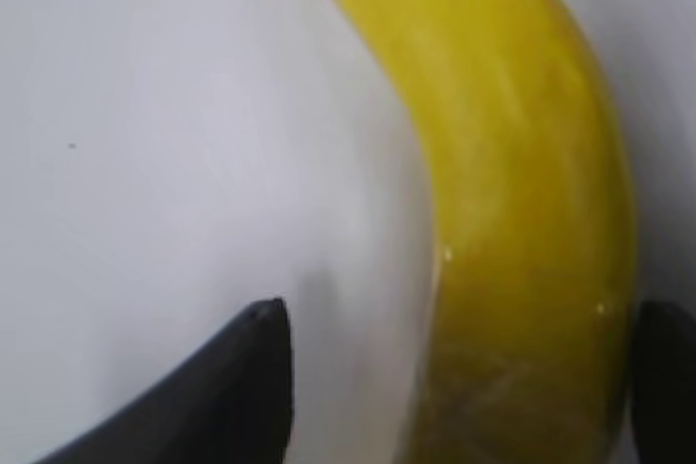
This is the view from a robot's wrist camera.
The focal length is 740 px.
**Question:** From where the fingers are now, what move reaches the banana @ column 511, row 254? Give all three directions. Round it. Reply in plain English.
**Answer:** 1 cm to the right, 2 cm up and 1 cm back in the gripper frame.

